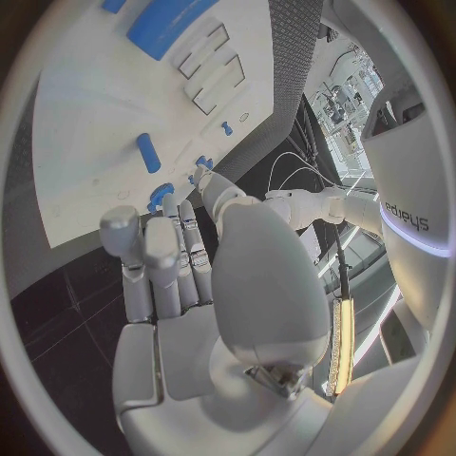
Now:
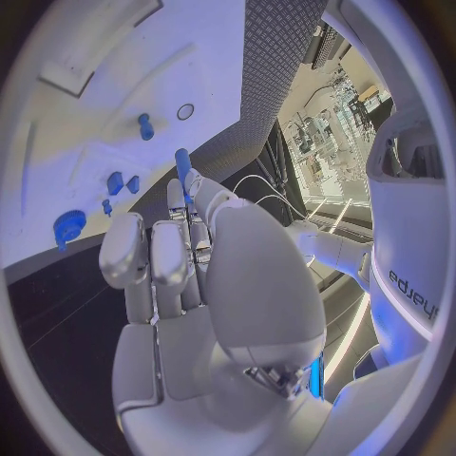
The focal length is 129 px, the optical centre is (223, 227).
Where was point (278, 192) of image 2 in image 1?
[310, 165]
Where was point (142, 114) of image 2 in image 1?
[224, 122]
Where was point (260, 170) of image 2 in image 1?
[292, 147]
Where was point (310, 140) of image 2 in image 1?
[341, 109]
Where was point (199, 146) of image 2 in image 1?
[247, 135]
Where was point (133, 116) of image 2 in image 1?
[219, 123]
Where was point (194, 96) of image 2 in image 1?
[248, 108]
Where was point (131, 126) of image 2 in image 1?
[217, 128]
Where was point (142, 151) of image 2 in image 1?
[218, 142]
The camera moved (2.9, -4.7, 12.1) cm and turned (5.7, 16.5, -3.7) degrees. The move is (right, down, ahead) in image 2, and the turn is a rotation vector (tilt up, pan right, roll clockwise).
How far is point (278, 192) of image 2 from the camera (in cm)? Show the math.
Match in image 1: (310, 165)
Lens distortion: too large to triangulate
Estimated depth ≈ 63.0 cm
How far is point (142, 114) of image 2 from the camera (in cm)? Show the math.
Match in image 1: (224, 122)
Lens distortion: too large to triangulate
Estimated depth ≈ 9.5 cm
